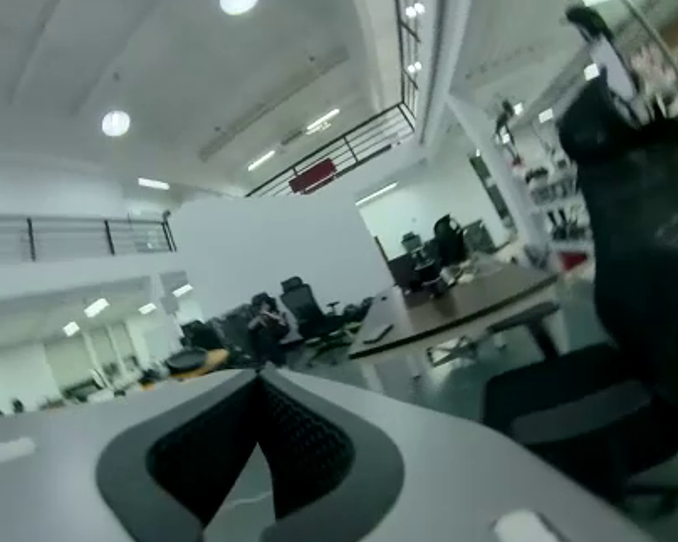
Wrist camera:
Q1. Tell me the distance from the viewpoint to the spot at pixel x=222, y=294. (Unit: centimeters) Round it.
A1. 455

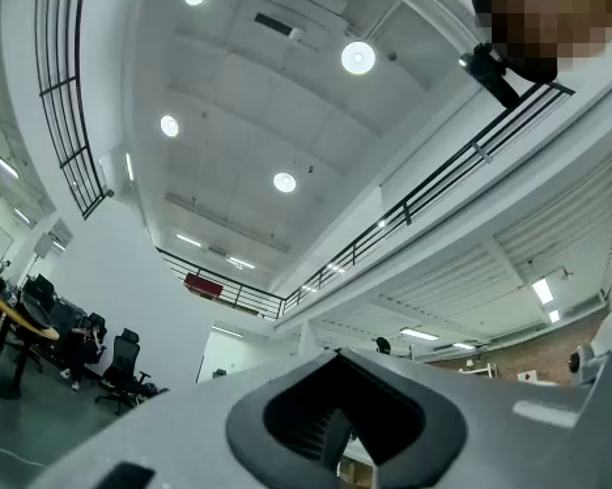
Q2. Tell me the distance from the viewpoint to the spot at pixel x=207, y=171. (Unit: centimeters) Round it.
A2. 582

